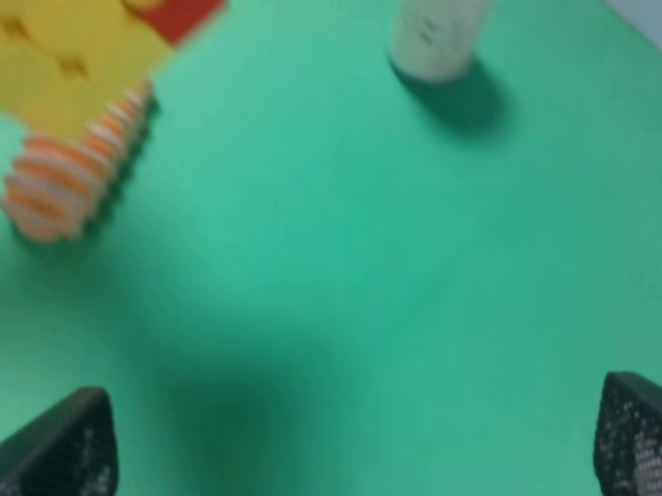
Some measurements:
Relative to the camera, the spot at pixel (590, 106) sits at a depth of 48.4 cm.
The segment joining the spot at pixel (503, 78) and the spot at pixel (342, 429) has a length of 29.5 cm.
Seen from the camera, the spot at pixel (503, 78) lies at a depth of 48.7 cm.
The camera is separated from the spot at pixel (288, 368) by 38.7 cm.
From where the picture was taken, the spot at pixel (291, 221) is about 42.5 cm away.
